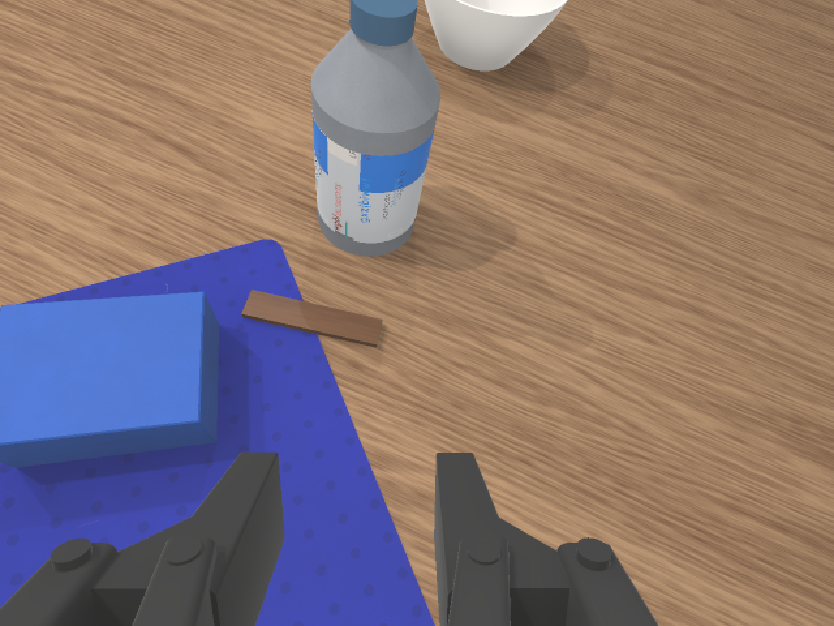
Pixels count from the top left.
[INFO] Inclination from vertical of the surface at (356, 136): 1 deg
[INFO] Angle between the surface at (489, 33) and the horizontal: 69 deg
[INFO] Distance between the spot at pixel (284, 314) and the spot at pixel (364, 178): 9 cm
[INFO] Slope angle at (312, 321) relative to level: 1 deg
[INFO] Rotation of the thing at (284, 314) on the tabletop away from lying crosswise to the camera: 10 deg
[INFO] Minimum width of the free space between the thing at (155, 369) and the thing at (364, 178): 9 cm
